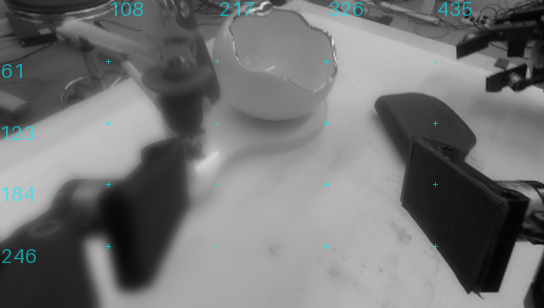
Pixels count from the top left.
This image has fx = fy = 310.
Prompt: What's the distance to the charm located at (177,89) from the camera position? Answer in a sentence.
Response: The camera sees the charm located at (177,89) at a depth of 17.4 cm.

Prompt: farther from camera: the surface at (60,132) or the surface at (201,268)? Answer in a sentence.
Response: Of the surface at (60,132) and the surface at (201,268), the one sitting further away is the surface at (60,132).

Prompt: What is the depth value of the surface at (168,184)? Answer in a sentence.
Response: From the look of it, the surface at (168,184) is 8.8 cm from the camera.

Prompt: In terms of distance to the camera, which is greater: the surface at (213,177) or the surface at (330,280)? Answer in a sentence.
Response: When the surface at (213,177) and the surface at (330,280) are compared by camera distance, the farther is the surface at (213,177).

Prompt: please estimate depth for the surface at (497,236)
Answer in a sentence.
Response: In camera coordinates, the surface at (497,236) has a depth of 6.8 cm.

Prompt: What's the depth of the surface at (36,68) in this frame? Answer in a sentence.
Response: Relative to the camera, the surface at (36,68) sits at a depth of 147.6 cm.

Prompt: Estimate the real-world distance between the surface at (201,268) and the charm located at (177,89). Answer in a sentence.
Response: The vector from the surface at (201,268) to the charm located at (177,89) has a length of 13.7 cm.

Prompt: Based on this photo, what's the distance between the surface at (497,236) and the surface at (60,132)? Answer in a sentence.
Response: The direct distance between the surface at (497,236) and the surface at (60,132) works out to 39.8 cm.

